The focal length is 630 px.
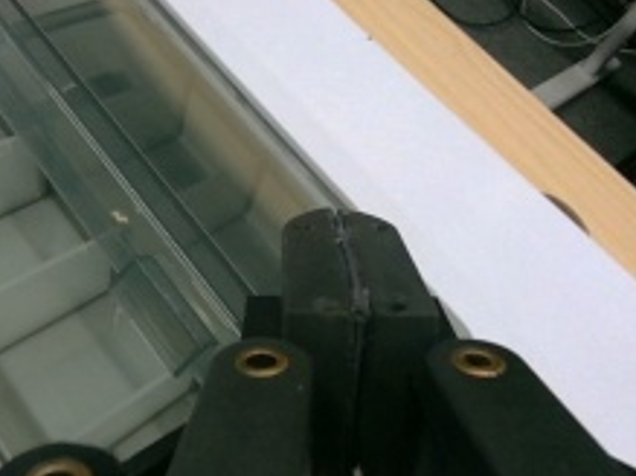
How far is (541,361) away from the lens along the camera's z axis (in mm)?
279

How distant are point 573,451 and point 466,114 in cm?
35.3

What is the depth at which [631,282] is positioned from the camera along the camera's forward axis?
1.051 ft

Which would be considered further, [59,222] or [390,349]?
[59,222]

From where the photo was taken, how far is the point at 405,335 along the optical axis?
3.11 inches

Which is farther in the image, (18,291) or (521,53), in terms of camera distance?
(521,53)

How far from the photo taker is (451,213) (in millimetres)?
311

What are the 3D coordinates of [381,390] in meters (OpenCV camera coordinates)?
(0.008, 0.019, 0.080)

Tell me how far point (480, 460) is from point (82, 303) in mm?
192

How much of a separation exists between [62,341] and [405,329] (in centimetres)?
17.2

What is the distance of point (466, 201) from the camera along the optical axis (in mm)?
318

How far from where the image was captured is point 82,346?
218mm

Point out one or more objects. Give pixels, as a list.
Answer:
- lid [106, 97]

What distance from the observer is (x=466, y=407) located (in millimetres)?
65

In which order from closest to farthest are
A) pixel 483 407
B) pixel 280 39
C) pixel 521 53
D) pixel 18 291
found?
pixel 483 407
pixel 18 291
pixel 280 39
pixel 521 53

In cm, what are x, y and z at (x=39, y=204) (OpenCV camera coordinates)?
(-10.9, -1.3, 24.0)

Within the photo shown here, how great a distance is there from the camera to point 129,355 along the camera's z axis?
22.1cm

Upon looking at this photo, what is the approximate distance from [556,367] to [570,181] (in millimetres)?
151
